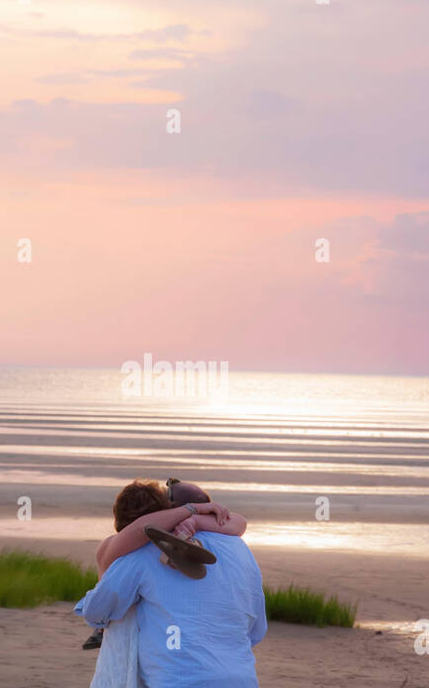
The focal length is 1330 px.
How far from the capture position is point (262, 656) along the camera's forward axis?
1334 cm

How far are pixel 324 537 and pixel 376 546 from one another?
165cm

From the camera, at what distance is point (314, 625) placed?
1514 centimetres

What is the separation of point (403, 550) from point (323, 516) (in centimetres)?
590

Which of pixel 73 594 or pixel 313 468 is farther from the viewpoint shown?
pixel 313 468

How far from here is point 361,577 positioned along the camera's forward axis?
2013 cm

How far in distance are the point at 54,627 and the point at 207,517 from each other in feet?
29.9

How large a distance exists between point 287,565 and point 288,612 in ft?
20.1

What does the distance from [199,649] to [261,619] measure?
45 centimetres

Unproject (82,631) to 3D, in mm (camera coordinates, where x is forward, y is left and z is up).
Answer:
(14150, 1413, -3097)

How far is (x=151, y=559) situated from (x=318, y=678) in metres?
7.36

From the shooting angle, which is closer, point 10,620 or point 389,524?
point 10,620

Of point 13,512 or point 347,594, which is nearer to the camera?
point 347,594

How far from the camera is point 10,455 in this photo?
4873cm

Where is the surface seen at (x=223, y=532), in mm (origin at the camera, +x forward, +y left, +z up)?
(5675, -41, -808)

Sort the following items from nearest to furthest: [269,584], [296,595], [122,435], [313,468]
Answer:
[296,595], [269,584], [313,468], [122,435]

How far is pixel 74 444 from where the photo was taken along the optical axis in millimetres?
56752

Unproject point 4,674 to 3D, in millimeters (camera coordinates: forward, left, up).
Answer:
(11940, 1912, -3011)

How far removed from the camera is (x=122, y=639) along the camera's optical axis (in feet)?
18.4

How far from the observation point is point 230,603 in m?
5.58

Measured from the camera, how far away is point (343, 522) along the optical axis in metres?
29.0

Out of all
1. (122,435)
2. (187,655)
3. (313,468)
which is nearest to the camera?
(187,655)

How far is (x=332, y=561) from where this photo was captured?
22.1 metres
